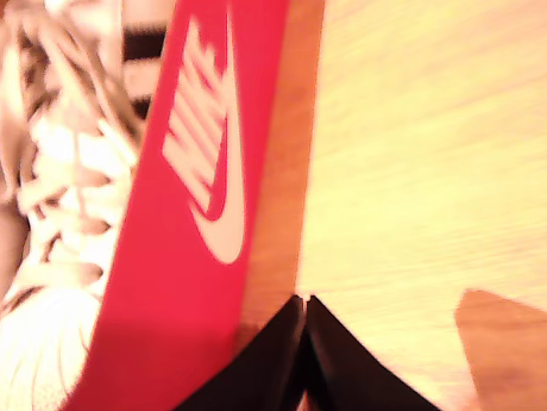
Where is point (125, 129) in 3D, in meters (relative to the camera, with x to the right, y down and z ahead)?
(-0.055, -0.029, 0.205)

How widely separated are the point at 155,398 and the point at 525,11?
0.215 m

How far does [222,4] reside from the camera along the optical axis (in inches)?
9.39

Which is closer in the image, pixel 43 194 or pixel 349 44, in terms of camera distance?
pixel 43 194

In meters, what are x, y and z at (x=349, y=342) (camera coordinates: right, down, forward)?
(0.015, 0.026, 0.104)

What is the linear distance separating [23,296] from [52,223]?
0.035 meters

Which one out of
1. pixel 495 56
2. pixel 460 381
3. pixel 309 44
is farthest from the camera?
pixel 309 44

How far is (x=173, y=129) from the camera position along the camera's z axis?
19.9cm

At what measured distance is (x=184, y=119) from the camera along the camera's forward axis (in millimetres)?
207

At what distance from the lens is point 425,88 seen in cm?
24.1

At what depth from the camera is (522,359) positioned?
0.177 meters

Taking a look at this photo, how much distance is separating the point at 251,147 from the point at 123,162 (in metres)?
0.071

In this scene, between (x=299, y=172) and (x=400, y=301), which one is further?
(x=299, y=172)

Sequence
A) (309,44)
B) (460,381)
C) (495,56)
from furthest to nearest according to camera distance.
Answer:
(309,44), (495,56), (460,381)

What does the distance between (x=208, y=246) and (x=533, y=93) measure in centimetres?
14.4

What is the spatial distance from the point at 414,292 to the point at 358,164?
0.215 ft

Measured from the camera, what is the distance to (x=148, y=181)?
0.185m

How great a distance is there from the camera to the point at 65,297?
0.209 m

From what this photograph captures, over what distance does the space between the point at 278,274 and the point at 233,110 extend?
0.249 feet

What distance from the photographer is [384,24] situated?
10.59 inches

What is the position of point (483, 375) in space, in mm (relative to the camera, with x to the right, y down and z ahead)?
(71, 57, 181)

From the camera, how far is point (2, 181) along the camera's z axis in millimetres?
231
